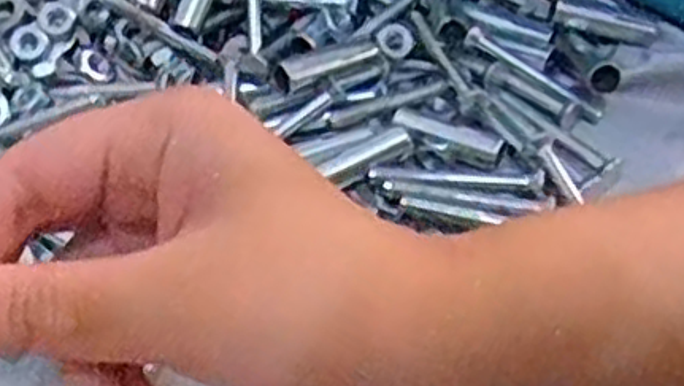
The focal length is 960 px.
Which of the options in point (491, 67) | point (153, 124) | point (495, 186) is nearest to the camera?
point (153, 124)

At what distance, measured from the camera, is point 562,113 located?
340mm

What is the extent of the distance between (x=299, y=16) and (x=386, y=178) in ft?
0.301

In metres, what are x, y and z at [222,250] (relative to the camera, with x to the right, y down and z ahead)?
(-0.024, 0.012, 0.194)

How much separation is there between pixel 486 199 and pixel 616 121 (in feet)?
0.214

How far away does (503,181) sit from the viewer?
31.6cm

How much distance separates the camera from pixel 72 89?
349 millimetres

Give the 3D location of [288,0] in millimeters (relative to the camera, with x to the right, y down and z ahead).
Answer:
(-20, -73, 368)

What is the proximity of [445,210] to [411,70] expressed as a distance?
7.4 cm

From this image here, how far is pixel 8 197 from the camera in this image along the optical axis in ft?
0.640

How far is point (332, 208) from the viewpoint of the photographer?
0.209 metres

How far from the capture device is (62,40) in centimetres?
36.8

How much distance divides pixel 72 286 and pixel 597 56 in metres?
0.231

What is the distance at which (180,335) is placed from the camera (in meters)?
0.190

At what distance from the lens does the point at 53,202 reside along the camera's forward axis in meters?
0.199

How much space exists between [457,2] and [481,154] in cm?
7.5

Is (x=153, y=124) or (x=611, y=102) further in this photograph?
(x=611, y=102)

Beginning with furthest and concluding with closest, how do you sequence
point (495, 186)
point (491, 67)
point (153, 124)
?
point (491, 67), point (495, 186), point (153, 124)

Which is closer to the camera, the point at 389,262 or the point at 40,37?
the point at 389,262

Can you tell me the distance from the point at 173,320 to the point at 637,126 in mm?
211

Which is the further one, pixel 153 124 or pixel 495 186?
pixel 495 186

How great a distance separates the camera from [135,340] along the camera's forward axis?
0.187m

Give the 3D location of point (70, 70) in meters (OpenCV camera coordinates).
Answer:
(-0.098, -0.044, 0.351)
